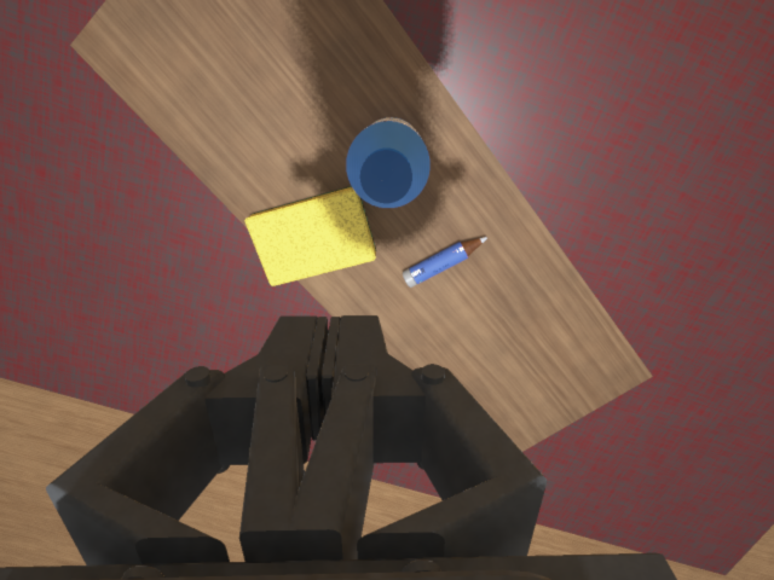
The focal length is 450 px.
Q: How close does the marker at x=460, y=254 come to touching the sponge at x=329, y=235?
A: 3 centimeters
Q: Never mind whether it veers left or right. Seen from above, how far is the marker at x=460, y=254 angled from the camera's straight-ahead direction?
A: 57°
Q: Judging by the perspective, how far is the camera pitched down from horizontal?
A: 67°
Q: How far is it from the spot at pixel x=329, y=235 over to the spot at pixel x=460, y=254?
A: 12 centimeters
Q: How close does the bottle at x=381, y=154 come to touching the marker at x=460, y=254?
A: 8 centimeters
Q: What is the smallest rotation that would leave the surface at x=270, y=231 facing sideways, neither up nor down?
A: 90°
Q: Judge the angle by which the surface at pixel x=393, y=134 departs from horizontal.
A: 65°
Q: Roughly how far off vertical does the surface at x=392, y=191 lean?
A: 90°
